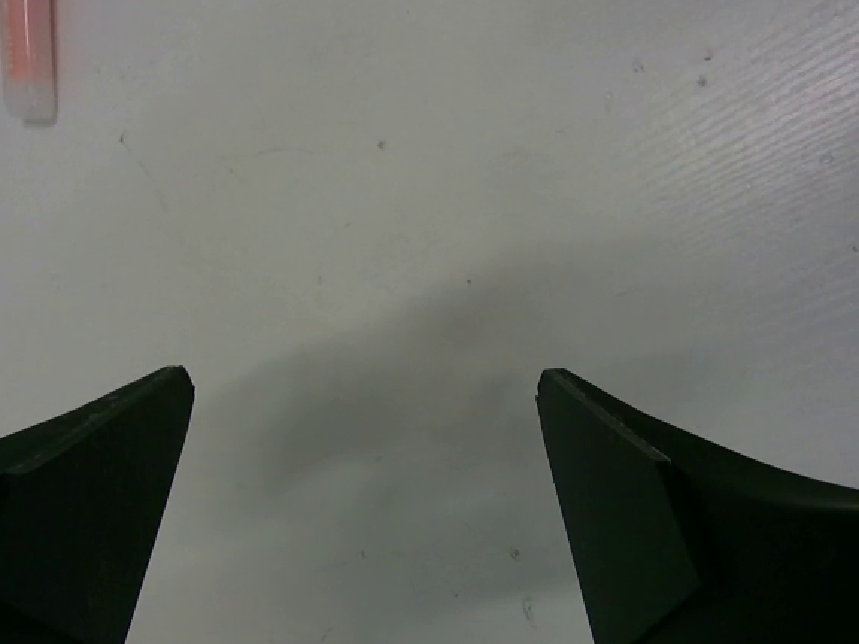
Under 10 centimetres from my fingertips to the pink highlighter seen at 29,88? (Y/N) N
